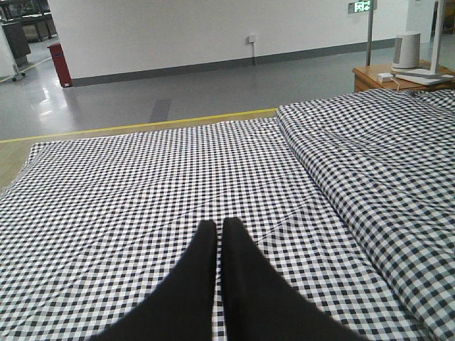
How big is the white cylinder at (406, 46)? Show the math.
Physical size ≈ 18.1 cm
Edges: (405, 68), (407, 31)
Apparent size = √((407 − 405)² + (68 − 31)²) = 37 px
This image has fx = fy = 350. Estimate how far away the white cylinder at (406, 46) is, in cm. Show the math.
Distance from the camera = focal length × physical size / apparent size = 350 × 18.1 / 37 = 171.2 cm
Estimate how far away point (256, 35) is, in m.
4.71
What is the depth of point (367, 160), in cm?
91.4
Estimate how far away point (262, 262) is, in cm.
8.7
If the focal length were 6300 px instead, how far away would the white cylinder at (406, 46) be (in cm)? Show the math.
Distance from the camera = focal length × physical size / apparent size = 6300 × 18.1 / 37 = 3081.9 cm
